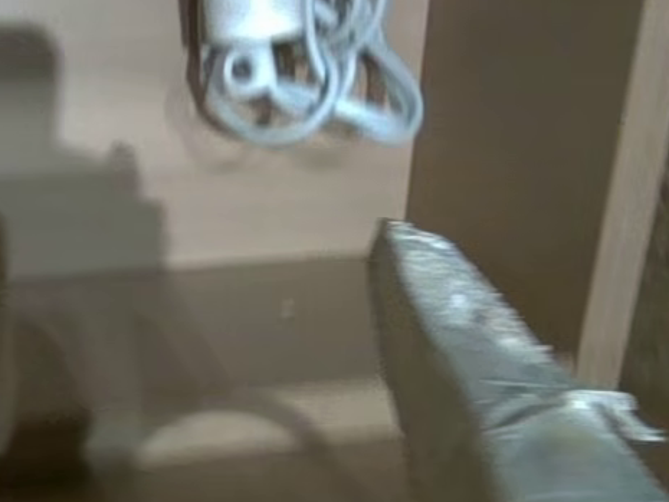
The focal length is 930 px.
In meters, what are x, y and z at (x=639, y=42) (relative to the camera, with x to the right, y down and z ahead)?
(0.092, -0.065, 0.328)

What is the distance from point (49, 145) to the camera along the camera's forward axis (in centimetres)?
35.9

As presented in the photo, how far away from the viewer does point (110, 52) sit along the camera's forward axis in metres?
0.360

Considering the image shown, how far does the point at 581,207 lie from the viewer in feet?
1.139

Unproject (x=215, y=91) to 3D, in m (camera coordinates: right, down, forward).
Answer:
(-0.045, -0.059, 0.346)

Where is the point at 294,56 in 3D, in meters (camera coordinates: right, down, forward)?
(-0.016, -0.070, 0.345)

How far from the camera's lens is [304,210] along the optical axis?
0.417 metres

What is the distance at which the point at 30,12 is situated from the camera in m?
0.341

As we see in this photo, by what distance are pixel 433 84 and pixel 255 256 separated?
4.08 inches

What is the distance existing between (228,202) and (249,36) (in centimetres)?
9.0

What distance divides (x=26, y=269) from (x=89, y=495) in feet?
0.440

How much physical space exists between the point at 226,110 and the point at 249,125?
11 millimetres

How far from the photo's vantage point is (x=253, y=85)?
0.338m

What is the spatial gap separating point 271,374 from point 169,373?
3.7cm

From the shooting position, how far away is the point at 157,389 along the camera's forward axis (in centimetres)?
31.6

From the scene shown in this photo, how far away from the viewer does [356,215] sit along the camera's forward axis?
0.430m

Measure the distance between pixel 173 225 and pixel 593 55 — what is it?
167 mm

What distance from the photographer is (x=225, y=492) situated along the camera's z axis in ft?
0.895
